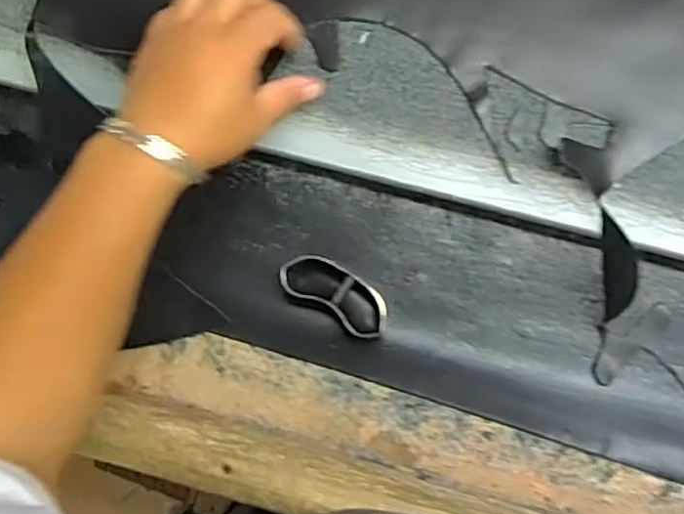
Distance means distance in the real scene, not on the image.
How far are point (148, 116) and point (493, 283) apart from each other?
0.852 ft

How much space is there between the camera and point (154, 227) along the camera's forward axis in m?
0.38

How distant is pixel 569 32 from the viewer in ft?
1.41

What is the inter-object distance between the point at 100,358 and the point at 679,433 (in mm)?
377

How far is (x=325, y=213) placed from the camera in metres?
0.49

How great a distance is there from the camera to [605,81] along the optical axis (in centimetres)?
42.9

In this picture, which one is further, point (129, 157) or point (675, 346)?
point (675, 346)

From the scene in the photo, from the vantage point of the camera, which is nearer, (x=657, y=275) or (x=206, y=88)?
(x=206, y=88)

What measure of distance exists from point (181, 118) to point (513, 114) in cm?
21.6

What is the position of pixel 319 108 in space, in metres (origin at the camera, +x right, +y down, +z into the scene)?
(-0.016, -0.103, 0.456)

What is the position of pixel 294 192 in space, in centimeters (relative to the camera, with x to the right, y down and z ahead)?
(-3.6, -4.8, 49.4)

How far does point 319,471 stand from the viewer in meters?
0.45

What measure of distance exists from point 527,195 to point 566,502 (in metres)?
0.21

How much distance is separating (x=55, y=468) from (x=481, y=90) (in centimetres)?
35.0

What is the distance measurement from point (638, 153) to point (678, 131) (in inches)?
1.13

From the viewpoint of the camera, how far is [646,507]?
0.44 m

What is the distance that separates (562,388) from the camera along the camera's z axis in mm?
457

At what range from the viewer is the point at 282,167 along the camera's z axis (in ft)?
1.63

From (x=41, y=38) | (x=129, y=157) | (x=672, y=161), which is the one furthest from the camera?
(x=41, y=38)

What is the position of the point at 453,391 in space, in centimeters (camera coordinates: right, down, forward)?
(7.8, 9.4, 46.3)

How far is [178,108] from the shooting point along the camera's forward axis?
1.229 ft

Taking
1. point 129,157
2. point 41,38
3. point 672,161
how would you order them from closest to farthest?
1. point 129,157
2. point 672,161
3. point 41,38
